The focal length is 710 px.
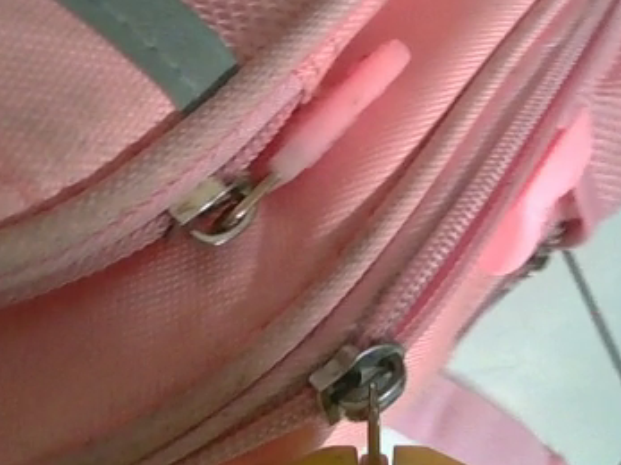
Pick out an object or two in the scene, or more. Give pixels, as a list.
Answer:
- pink backpack (59,31)

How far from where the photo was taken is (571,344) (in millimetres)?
285

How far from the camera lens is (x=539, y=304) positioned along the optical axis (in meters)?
0.278

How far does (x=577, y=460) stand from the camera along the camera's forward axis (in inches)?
11.04

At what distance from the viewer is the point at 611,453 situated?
0.954 ft

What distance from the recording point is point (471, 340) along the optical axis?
10.26 inches
